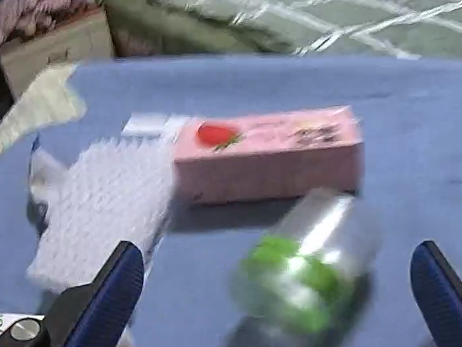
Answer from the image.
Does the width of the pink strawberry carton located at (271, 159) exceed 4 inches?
no
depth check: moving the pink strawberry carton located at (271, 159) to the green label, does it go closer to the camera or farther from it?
closer
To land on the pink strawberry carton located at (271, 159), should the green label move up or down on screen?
up
